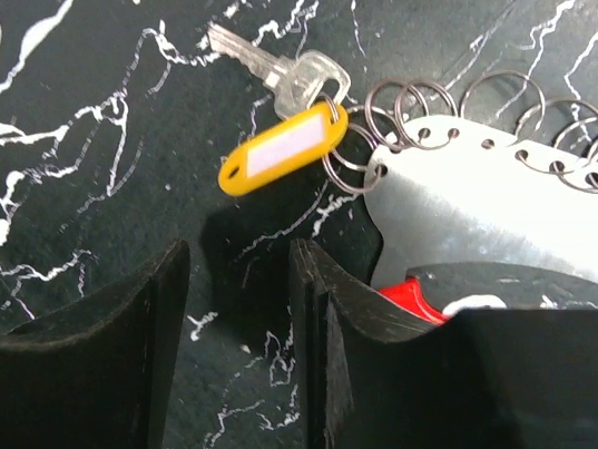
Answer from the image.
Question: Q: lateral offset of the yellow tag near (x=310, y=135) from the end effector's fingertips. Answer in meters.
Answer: Right by 0.023 m

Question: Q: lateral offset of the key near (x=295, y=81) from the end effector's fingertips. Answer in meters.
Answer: Right by 0.020 m

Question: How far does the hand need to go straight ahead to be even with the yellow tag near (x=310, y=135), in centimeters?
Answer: 1.8 cm

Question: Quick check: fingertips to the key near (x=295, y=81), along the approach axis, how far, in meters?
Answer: 0.041 m

